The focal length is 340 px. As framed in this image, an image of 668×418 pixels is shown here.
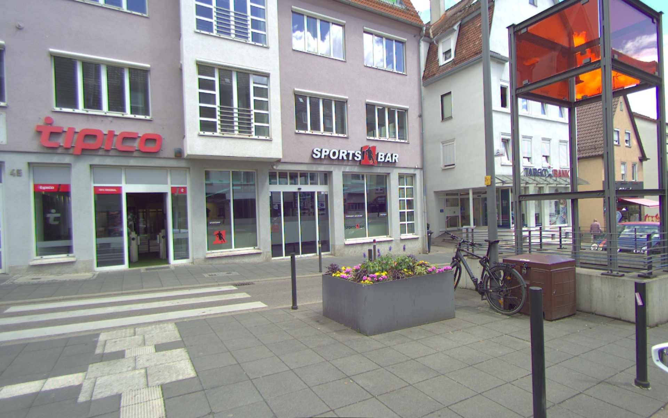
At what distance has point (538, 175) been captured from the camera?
20704 mm

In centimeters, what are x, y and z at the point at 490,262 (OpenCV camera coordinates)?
(249, 79, 554)

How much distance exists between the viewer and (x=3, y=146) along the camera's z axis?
8812 millimetres

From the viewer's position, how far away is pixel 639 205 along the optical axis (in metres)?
29.2

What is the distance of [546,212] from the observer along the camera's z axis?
2167 centimetres

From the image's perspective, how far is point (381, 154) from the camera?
15.0 metres

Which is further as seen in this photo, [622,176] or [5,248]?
[622,176]

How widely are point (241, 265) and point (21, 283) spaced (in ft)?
16.6

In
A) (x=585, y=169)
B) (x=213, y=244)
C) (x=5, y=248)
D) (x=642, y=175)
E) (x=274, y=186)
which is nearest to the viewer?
(x=5, y=248)

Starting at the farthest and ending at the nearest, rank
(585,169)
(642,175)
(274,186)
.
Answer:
1. (642,175)
2. (585,169)
3. (274,186)

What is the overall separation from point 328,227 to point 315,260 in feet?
7.10

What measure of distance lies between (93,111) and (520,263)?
1126 centimetres

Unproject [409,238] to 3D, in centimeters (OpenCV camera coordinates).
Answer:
(336, 120, 1581)

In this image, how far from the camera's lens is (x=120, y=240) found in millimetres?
10208

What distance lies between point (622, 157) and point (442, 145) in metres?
17.5

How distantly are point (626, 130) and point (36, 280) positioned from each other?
37.6 m

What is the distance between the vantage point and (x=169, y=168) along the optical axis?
35.9 ft

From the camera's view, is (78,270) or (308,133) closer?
(78,270)

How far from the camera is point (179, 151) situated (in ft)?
35.6

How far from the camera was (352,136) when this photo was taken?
1434 centimetres

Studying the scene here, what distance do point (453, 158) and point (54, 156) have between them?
1868 centimetres

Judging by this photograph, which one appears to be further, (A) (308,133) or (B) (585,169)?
(B) (585,169)

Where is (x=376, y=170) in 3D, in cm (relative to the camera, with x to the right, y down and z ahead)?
(179, -173, 1517)
